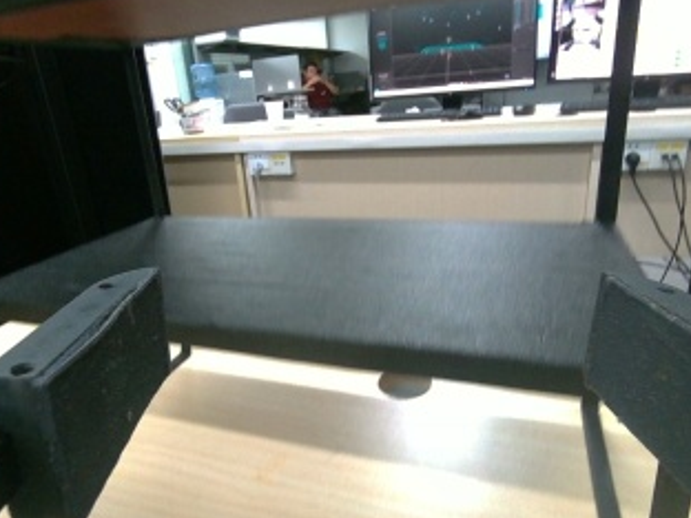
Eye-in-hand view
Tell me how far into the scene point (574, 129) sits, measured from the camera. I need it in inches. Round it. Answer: Around 48 in.
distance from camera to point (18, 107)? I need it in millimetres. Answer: Around 1240 mm.
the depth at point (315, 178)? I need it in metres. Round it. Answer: Around 1.57 m.
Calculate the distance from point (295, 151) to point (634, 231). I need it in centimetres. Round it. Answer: Around 100 cm.
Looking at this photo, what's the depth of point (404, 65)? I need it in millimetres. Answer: Around 1767 mm.
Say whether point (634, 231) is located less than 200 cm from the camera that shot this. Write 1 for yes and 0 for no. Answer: 1
